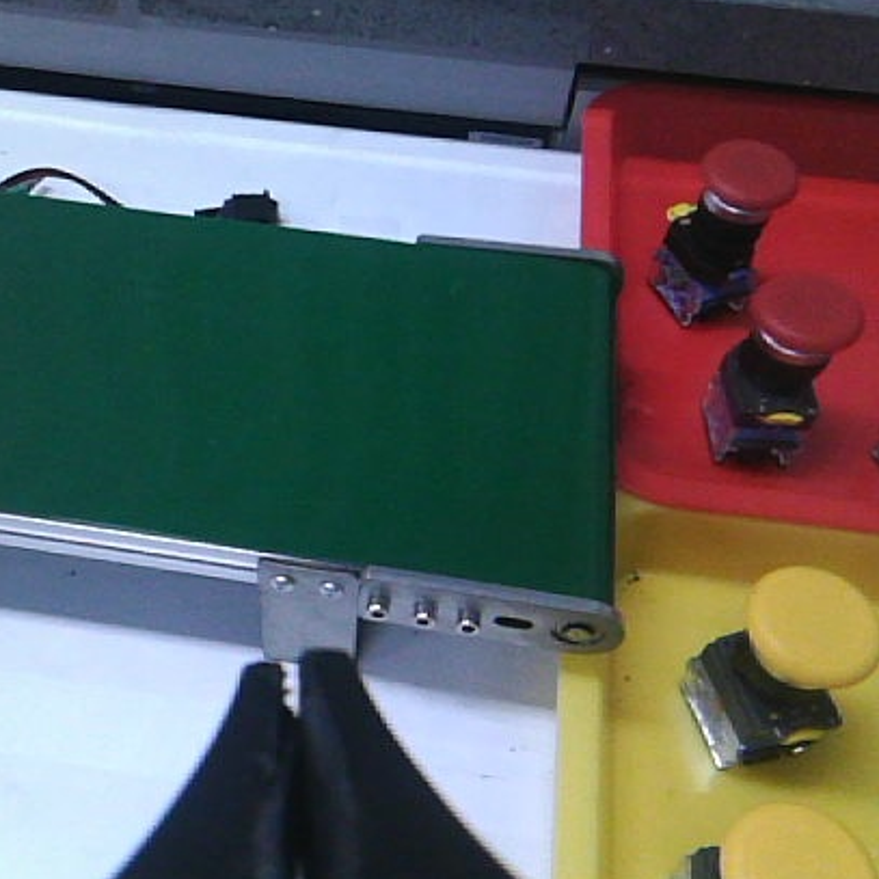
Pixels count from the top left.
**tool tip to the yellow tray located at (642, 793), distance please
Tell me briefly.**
Something like 27.5 cm.

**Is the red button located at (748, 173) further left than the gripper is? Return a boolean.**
False

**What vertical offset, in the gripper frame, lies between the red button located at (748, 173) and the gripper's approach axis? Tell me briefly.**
2.5 cm up.

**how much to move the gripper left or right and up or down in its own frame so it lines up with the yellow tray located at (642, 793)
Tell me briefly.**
Move 11.3 cm right and 15.9 cm down.

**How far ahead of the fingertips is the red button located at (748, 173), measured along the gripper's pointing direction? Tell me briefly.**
It's 33.5 cm.

